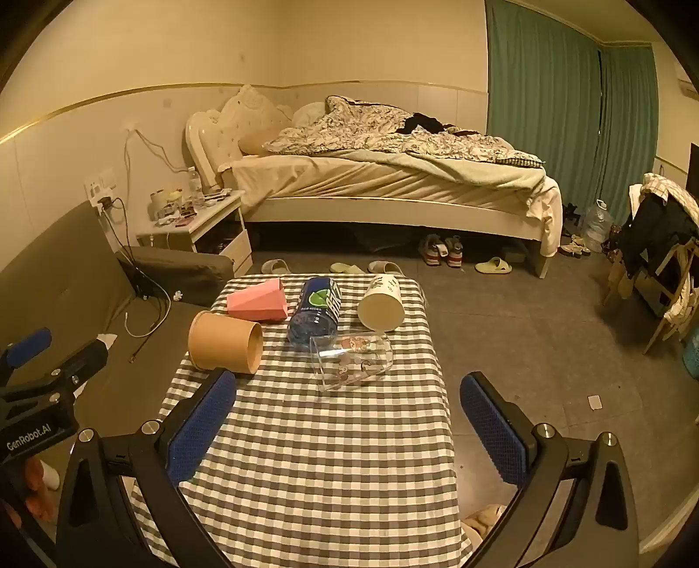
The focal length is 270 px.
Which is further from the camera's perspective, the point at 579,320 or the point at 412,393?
the point at 579,320

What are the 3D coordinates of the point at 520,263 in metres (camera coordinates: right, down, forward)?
(1.116, -0.198, 1.509)

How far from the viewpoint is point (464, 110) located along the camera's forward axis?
6.710 ft

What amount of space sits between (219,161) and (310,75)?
5.349 ft

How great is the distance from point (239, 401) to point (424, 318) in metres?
0.321

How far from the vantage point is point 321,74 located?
6.663 feet

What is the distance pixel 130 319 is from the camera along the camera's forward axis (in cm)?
73.5

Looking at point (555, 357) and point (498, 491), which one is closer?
point (498, 491)

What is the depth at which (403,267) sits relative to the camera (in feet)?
4.857

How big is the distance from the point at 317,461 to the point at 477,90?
3000 millimetres

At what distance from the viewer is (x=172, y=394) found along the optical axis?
1.042 ft

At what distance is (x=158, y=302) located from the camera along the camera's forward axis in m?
0.806

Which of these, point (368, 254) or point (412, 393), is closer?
point (412, 393)

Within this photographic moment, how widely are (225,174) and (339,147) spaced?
67.5cm

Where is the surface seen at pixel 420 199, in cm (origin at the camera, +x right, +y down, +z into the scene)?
(35.7, -47.2, 126.5)

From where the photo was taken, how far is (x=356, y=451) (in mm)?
273

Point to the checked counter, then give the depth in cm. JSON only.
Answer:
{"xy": [306, 459], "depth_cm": 26.6}

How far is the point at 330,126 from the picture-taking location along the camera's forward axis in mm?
1442
